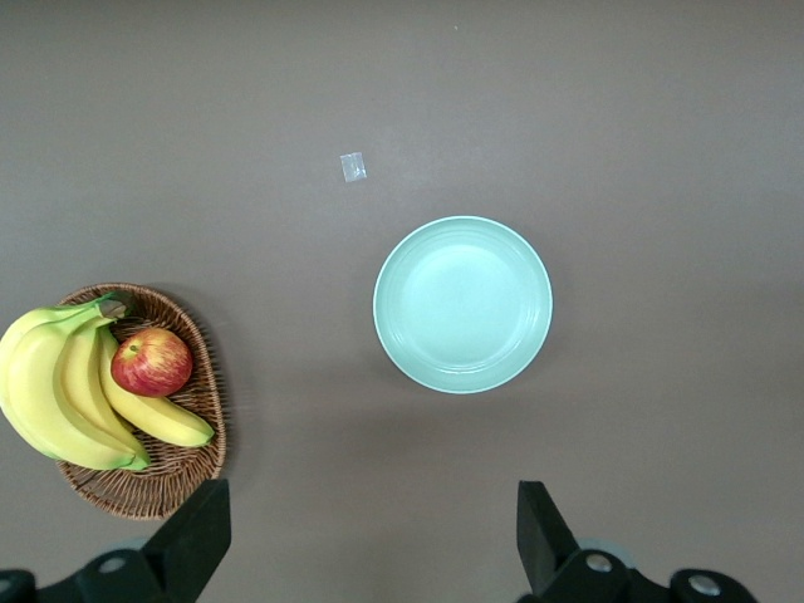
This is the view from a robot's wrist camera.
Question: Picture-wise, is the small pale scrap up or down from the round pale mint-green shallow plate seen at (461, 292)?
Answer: up

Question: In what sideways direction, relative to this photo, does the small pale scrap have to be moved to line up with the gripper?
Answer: right

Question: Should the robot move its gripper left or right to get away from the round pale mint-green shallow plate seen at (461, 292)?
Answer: left

